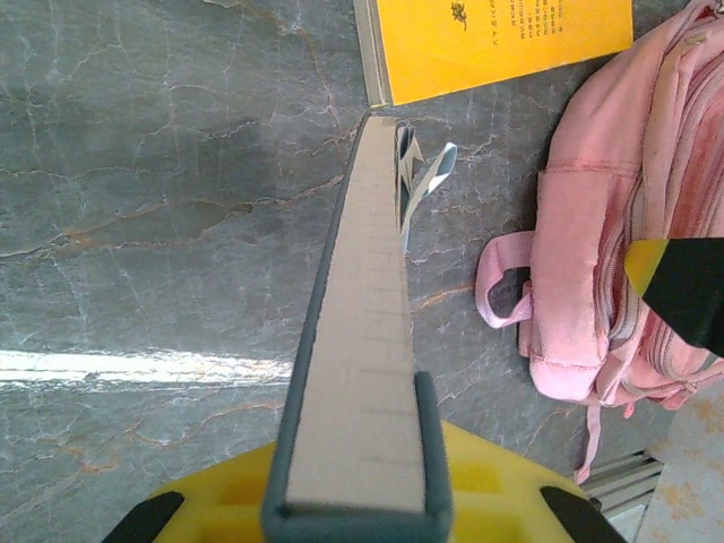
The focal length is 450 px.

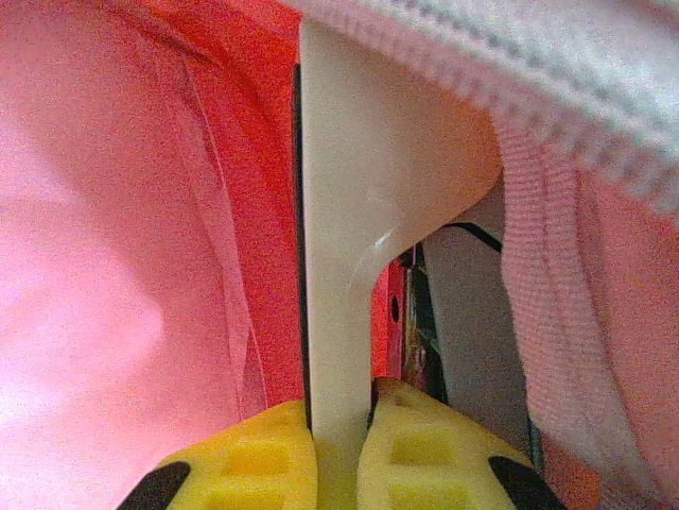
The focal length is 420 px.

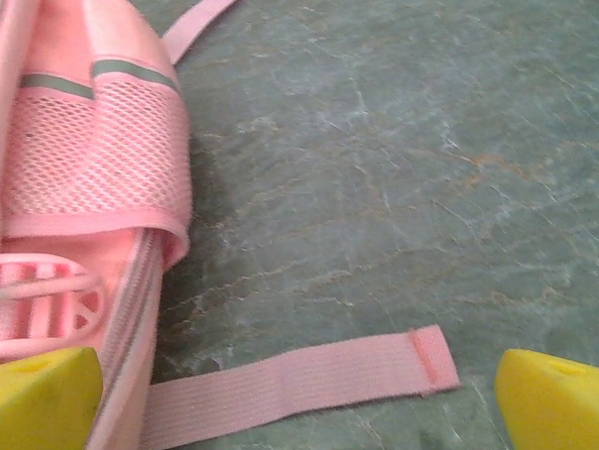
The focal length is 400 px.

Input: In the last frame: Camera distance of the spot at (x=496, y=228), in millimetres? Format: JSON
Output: {"result_mm": 200}
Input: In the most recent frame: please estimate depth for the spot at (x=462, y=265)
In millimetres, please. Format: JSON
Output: {"result_mm": 191}
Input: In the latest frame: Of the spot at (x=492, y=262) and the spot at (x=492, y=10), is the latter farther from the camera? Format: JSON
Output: {"result": true}
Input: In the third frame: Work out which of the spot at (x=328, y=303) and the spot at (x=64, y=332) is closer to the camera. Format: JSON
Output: {"result": "spot at (x=64, y=332)"}
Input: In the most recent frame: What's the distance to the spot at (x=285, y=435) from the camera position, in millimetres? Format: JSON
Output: {"result_mm": 161}
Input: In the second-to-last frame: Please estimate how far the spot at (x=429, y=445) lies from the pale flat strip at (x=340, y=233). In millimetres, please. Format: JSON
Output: {"result_mm": 42}
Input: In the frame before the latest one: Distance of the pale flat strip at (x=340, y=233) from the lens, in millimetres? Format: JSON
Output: {"result_mm": 84}
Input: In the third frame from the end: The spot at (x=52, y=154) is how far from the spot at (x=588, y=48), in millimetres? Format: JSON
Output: {"result_mm": 296}
